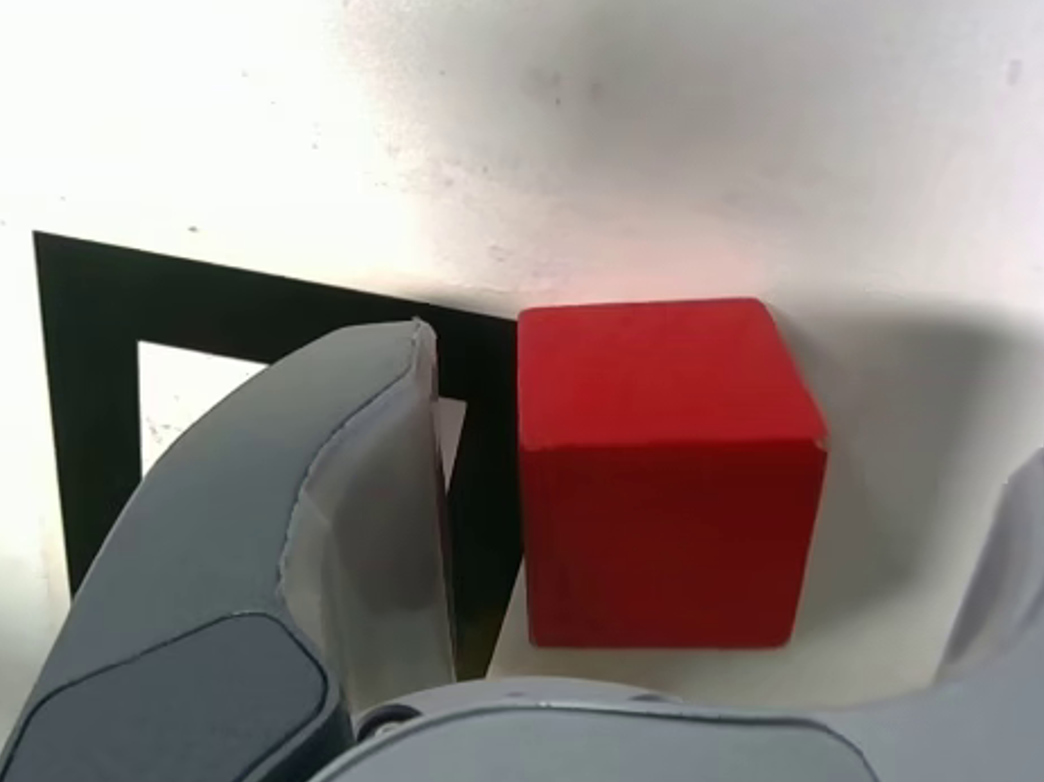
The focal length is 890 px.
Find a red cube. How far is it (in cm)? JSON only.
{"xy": [667, 468], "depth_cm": 11.0}
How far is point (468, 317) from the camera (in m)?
0.15
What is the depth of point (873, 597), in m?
0.18
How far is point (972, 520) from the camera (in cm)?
16.5
